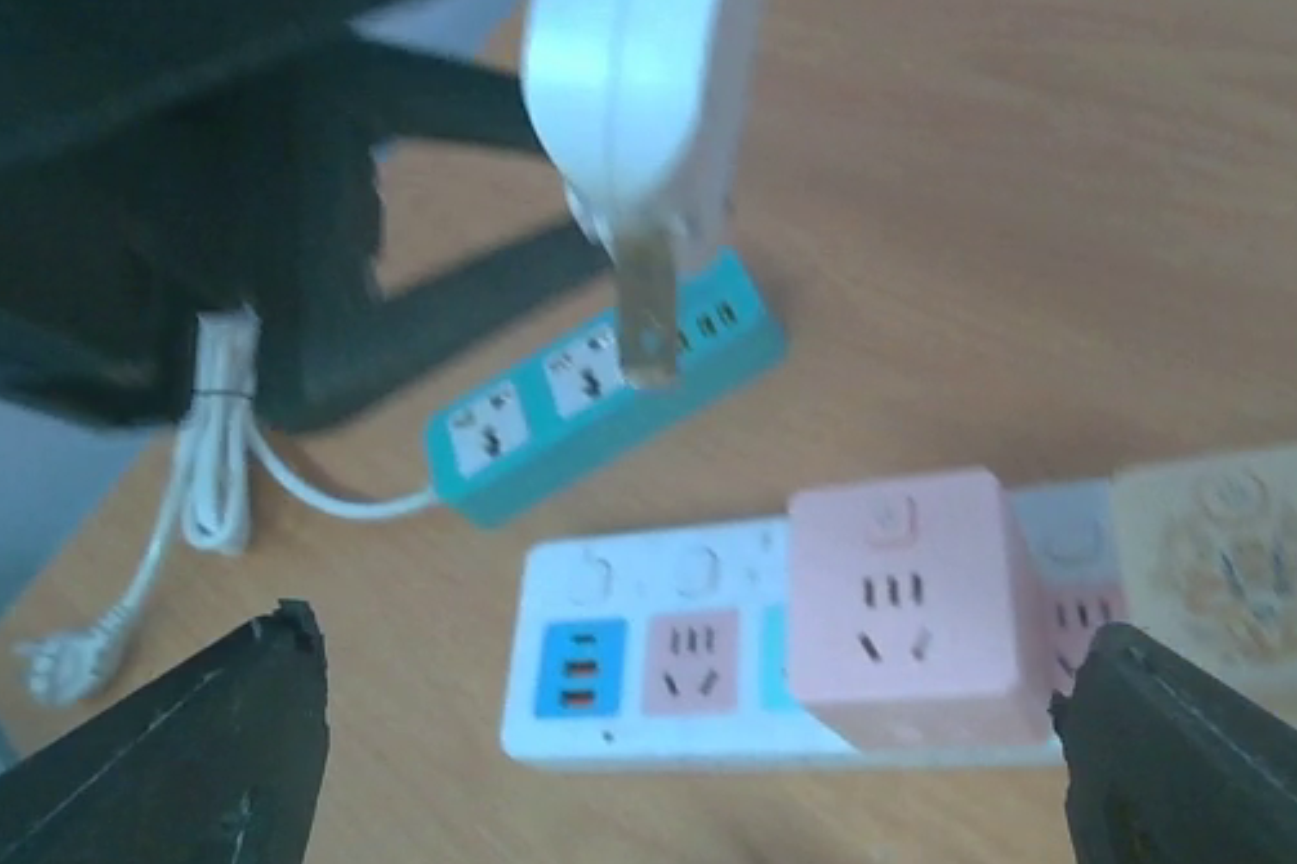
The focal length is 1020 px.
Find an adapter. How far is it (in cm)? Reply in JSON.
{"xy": [560, 416], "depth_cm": 41.5}
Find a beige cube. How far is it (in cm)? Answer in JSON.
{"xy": [1254, 553], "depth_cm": 23.1}
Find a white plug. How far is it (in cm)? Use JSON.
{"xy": [640, 29], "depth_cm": 9.1}
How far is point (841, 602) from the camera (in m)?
0.265
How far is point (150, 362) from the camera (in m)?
0.140
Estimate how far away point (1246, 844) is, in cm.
6.8
